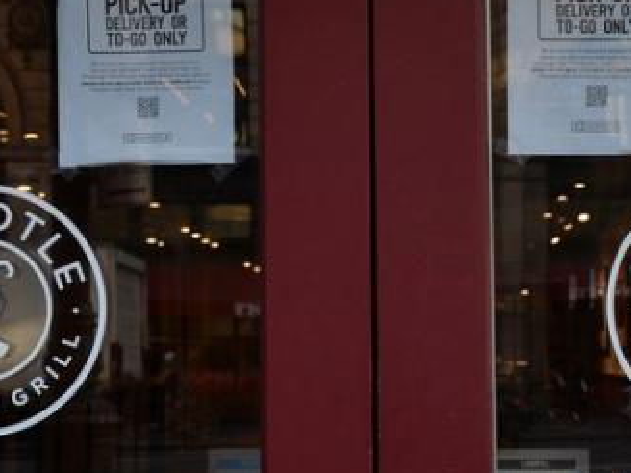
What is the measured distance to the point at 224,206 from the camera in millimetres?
2747

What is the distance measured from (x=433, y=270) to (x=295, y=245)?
28 cm

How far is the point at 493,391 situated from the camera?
253cm

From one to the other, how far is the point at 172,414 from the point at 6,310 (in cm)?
42

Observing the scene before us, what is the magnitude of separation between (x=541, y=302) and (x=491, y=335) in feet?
0.61

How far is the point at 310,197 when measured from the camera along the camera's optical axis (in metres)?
2.59

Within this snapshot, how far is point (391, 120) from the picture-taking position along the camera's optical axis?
2.58m

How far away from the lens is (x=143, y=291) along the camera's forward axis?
2.80m

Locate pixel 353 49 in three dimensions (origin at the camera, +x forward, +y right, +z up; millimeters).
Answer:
(2597, 74, 368)

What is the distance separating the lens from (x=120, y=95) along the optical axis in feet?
9.28

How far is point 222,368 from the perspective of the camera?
8.83 ft

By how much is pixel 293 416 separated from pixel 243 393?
0.15 m

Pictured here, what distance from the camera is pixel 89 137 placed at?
2829 millimetres

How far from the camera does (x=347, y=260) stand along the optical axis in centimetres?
255

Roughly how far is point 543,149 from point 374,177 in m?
0.39

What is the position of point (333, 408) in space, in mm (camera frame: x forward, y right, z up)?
(2527, 35, -333)

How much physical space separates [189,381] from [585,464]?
84cm

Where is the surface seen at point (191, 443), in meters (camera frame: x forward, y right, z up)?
(2.74, -0.26, -0.43)
